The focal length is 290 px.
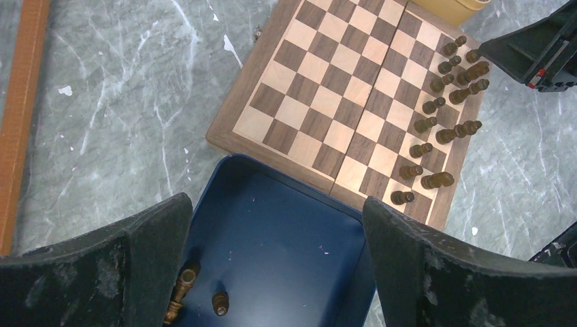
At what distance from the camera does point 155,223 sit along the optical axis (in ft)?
0.359

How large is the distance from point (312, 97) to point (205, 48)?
0.455 ft

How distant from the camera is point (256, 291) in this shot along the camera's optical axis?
307mm

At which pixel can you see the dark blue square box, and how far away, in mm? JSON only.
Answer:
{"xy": [292, 252], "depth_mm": 320}

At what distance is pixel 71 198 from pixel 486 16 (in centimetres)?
59.8

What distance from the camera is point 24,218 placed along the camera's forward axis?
27.7 cm

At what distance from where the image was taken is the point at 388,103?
35.0 cm

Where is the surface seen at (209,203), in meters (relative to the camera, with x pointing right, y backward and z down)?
(-0.083, -0.311, 0.040)

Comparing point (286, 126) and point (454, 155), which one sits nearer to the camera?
point (286, 126)

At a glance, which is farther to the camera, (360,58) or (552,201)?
(552,201)

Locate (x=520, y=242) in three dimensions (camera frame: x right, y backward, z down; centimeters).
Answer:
(31.1, -38.7, 10.3)

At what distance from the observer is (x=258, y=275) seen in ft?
1.016

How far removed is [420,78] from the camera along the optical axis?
366 millimetres

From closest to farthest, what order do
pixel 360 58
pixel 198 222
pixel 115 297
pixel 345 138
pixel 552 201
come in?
pixel 115 297, pixel 198 222, pixel 345 138, pixel 360 58, pixel 552 201

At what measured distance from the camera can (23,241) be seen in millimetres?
274

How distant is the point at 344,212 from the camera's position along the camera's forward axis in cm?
33.2

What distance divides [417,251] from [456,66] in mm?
380

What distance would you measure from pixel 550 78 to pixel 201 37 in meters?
0.370
